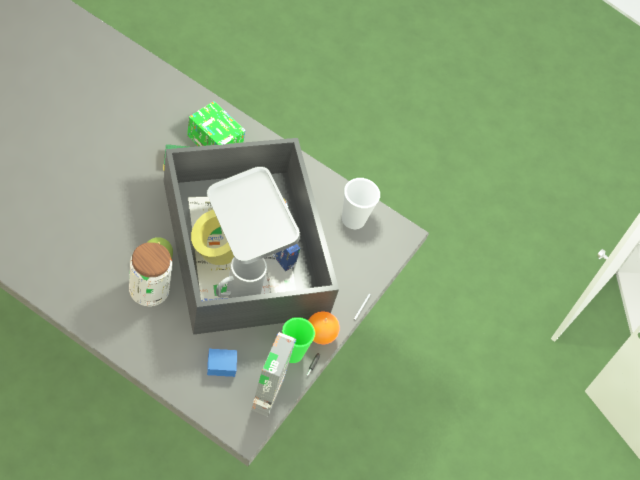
the tray at (253,215) distance from the box at (214,127): 0.28 m.
the box at (214,127) range from camera: 2.59 m.
which nearer the point at (59,377) vs the mug at (245,273): The mug at (245,273).
camera depth of the tray at (253,215): 2.43 m.
the point at (426,203) observed depth: 3.42 m.
camera-to-point at (488,270) distance: 3.32 m.
distance from camera to the point at (464,414): 3.06 m.
range to the point at (330,331): 2.37 m.
